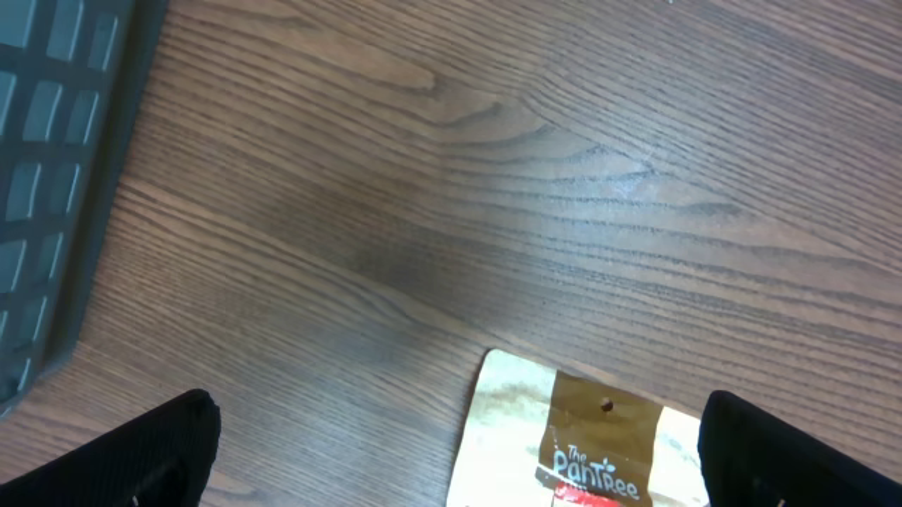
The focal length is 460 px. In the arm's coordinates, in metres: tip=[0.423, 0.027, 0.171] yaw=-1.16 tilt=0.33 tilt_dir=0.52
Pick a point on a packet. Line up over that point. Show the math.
Packet: pixel (571, 442)
Going straight down, the gripper lands at: (462, 274)
Gap right in the image: about 0.069 m
Gap up in the image: about -0.104 m
Image right, in the arm's axes = (cos(yaw), sin(yaw)) = (cos(-1.16), sin(-1.16)) = (0.399, -0.917)
Image up, in the arm's axes = (-sin(yaw), cos(yaw)) = (0.917, 0.399)
Move = gap right * image right + gap up * image up = 0.069 * (0.399, -0.917) + (-0.104) * (0.917, 0.399) = (-0.068, -0.105) m
Target = tip + move = (0.423, 0.027) + (-0.068, -0.105) = (0.355, -0.078) m
Distance to move = sqrt((-0.068)^2 + (-0.105)^2) = 0.125 m
Lined up before moving (within 0.02 m)? 0.125 >= 0.02, so no
